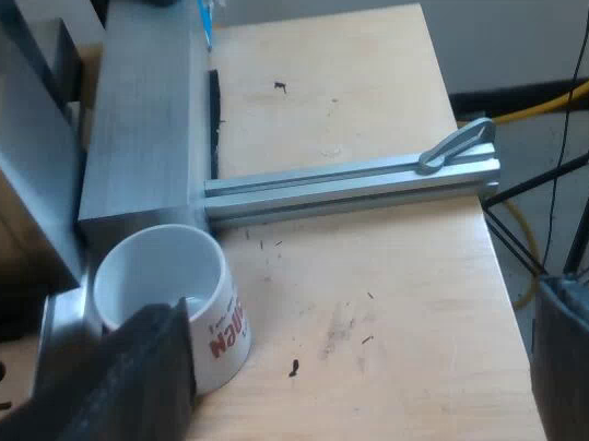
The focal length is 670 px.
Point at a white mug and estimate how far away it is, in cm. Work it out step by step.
Pixel: (167, 263)
Edges: (113, 249), (249, 346)
Size in the image = √((249 − 113)² + (346 − 249)²) = 167 px
Real size ≈ 11.5 cm
Depth = focal length × real size ÷ size in the image = 670 × 11.5 ÷ 167 = 46.1 cm
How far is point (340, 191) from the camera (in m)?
0.530
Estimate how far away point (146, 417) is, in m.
0.094
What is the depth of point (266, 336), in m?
0.483
